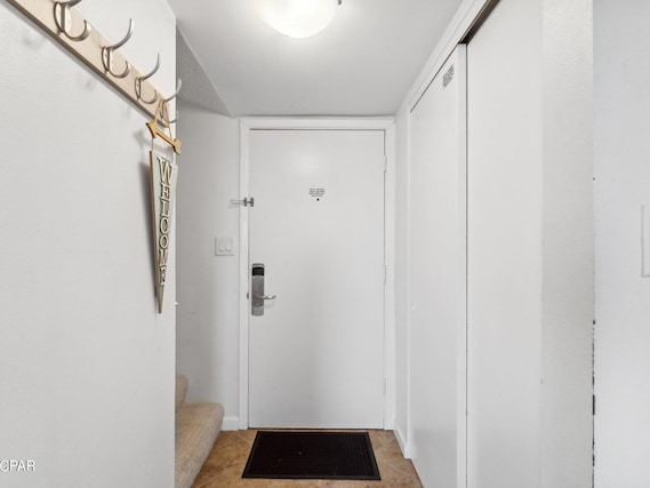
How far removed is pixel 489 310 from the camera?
1.25 m

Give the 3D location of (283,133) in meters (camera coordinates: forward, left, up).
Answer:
(2.52, 0.29, 0.78)

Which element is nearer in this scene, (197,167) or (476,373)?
(476,373)

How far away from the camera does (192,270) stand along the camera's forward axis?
8.12 feet

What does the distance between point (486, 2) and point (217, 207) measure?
6.26 ft

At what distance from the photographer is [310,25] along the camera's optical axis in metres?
1.22

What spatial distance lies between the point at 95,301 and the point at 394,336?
2006 mm

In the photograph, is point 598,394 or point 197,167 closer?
point 598,394

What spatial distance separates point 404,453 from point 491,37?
218 centimetres

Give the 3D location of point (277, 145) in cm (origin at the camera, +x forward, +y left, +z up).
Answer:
(252, 34, 69)

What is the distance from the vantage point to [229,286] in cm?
250

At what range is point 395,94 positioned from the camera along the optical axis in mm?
2188

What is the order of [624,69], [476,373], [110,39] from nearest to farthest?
[624,69], [110,39], [476,373]

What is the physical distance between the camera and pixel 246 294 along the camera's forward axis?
249 centimetres

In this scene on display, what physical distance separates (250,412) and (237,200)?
4.86ft

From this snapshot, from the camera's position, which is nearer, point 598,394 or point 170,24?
point 598,394

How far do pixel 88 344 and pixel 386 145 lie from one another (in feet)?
7.17

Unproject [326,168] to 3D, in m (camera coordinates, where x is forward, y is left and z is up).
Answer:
(2.52, -0.01, 0.53)

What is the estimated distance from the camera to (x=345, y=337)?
8.22 ft

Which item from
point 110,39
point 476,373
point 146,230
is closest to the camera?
point 110,39

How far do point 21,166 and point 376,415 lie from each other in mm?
2468

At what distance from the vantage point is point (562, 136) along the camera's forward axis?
75 cm

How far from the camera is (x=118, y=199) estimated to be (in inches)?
37.9
